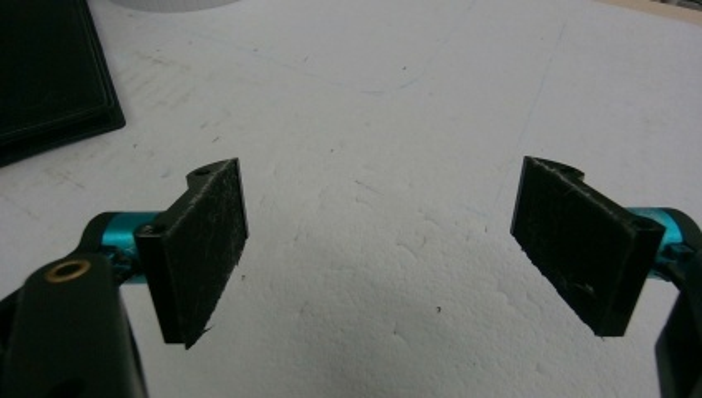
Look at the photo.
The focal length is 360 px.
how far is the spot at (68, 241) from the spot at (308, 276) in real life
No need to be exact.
11 centimetres
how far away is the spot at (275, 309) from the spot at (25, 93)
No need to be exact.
19 centimetres
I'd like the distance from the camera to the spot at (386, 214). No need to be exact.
17 centimetres
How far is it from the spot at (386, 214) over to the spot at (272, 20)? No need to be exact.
19 centimetres
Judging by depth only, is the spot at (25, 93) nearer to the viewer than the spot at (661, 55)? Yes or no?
yes
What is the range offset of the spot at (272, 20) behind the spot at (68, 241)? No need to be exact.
11 centimetres
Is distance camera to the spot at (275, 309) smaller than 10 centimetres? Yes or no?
no
